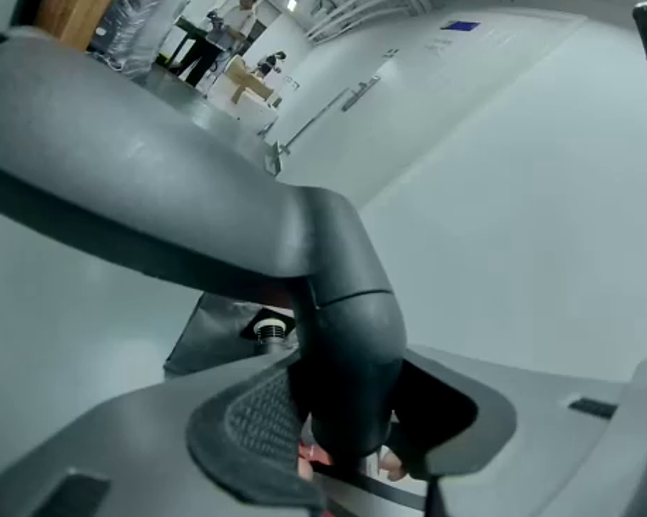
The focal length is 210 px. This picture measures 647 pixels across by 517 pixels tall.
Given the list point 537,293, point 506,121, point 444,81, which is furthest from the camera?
point 444,81

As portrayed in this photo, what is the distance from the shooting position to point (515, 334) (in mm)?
369

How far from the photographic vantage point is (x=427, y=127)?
0.75 meters

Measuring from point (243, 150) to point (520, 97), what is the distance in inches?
82.65

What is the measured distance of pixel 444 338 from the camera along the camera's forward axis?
491 mm

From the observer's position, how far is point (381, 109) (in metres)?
1.03

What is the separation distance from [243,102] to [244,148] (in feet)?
6.09

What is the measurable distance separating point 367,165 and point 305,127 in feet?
3.90

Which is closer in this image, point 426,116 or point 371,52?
point 426,116

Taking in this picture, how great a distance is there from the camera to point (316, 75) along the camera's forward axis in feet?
8.47

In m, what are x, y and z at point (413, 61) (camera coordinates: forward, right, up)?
(0.973, 0.545, 1.278)

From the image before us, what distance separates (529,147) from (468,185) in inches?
9.54

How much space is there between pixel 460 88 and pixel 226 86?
5481 millimetres

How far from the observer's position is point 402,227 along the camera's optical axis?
69.9 cm

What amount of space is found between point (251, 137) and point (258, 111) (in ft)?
4.31

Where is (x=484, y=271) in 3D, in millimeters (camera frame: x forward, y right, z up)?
(466, 419, -38)

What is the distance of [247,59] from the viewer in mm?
4703

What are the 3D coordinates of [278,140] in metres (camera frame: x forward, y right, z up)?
(2.480, -0.602, 1.493)

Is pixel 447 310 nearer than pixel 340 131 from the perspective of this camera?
Yes

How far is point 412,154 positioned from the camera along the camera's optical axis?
765 mm

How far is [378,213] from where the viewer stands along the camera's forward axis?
79.9 cm

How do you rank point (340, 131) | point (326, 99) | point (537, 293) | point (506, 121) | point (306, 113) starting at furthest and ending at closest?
1. point (306, 113)
2. point (326, 99)
3. point (340, 131)
4. point (506, 121)
5. point (537, 293)

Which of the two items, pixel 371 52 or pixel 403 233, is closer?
pixel 403 233
